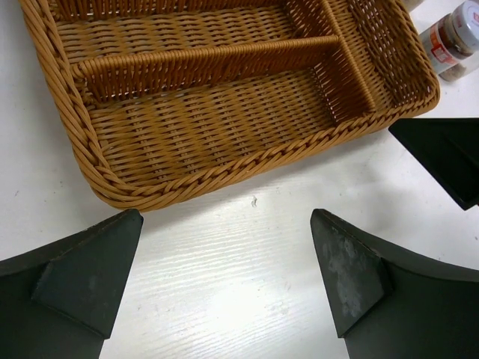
(1) What's the distance from the claw tips to the small bottle @ (451, 40)?
(A) 0.144 m
(B) 0.240 m
(C) 0.397 m
(D) 0.659 m
Solution: C
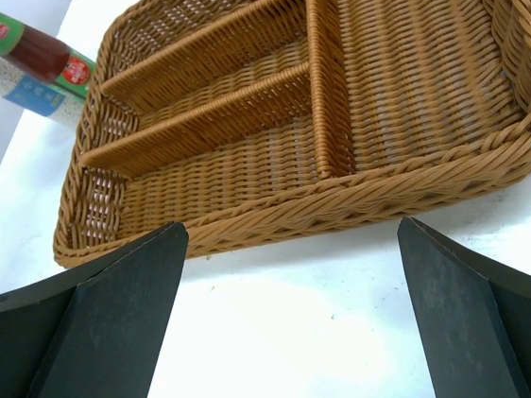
(2) What's the distance from the claw tips to the wicker tray @ (417, 106)?
(A) 0.035 m
(B) 0.148 m
(C) 0.072 m
(D) 0.305 m
Solution: B
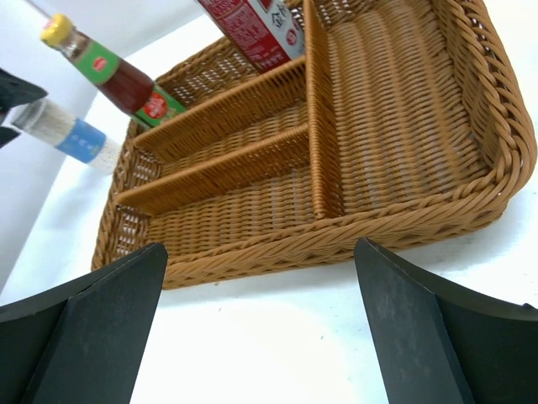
(3) What's the distance from the claw tips to the wicker tray @ (391, 136)?
(A) 0.085 m
(B) 0.186 m
(C) 0.404 m
Solution: B
